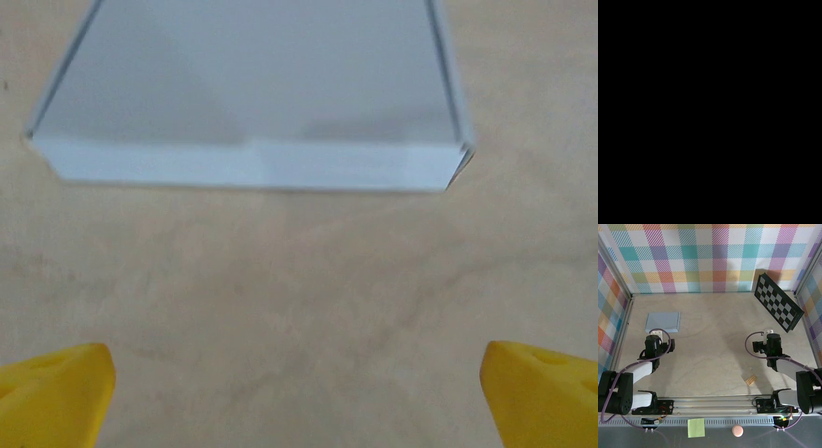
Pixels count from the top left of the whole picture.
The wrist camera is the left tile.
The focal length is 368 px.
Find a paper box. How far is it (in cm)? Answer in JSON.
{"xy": [253, 93], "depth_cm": 17.5}
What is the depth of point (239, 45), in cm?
19.2
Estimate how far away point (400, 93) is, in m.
0.17
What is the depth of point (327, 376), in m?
0.14
